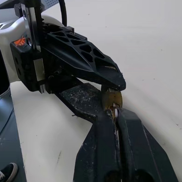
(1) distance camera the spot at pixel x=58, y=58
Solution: approximately 5 inches
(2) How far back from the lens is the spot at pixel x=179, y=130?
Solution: approximately 7 inches
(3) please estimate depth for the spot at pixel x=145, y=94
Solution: approximately 9 inches
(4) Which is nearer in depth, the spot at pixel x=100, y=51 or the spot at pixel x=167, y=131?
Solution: the spot at pixel x=100, y=51
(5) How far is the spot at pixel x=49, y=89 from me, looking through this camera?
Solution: approximately 6 inches
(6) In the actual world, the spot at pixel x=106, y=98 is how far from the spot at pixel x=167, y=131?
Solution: approximately 4 inches
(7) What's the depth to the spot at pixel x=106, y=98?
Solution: approximately 5 inches
